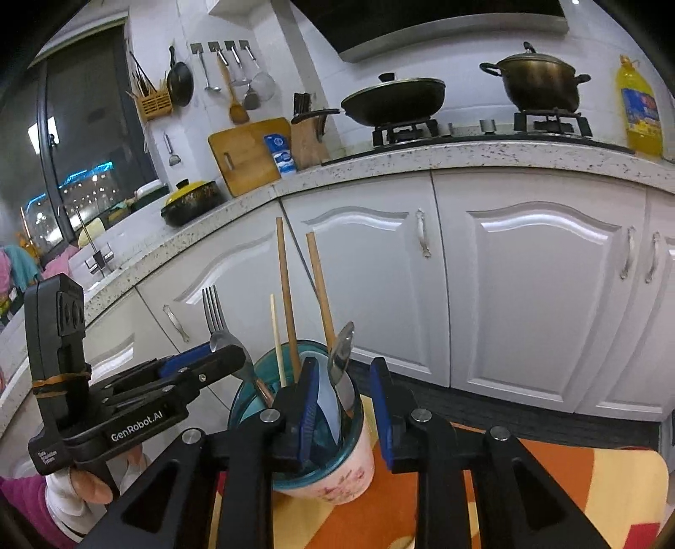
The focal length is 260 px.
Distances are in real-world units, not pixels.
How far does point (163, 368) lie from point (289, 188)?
0.58 m

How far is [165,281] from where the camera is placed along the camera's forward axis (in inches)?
19.44

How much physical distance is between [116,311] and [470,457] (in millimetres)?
623

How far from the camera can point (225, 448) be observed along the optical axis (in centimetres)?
6.2

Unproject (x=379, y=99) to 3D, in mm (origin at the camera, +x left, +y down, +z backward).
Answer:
(-105, -519, -518)

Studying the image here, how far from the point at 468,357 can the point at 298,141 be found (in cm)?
99.6

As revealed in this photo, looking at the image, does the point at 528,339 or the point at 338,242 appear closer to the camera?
the point at 528,339

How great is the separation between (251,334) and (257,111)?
0.93 meters

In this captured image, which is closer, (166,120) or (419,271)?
(419,271)

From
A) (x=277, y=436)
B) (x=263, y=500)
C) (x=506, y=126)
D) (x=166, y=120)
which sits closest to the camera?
(x=263, y=500)

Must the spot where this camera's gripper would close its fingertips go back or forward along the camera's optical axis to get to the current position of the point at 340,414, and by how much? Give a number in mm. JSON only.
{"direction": "forward", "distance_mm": 73}

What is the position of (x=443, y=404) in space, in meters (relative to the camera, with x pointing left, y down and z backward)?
(-0.342, 0.341, -0.756)

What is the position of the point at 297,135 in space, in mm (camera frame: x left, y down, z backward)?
(171, -668, -892)

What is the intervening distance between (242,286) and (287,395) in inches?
24.67

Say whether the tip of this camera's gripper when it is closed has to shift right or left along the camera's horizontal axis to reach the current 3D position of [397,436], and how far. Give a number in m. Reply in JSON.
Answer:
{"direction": "right", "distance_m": 0.018}

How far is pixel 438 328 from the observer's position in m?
0.66

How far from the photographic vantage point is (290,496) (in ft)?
0.76

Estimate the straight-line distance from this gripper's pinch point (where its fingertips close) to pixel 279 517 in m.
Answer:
0.23

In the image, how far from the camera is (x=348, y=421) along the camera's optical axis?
0.591 ft

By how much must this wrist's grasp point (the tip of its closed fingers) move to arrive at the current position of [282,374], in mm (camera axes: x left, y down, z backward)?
(53, 31, -97)

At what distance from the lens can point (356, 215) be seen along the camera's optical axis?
59.4 cm

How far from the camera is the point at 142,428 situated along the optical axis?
8.7cm

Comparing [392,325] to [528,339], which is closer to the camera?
[528,339]

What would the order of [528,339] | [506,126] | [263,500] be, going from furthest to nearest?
[506,126] > [528,339] > [263,500]

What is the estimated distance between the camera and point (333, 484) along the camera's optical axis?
0.16m

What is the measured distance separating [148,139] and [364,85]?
0.97 m

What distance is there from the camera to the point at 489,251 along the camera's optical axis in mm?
448
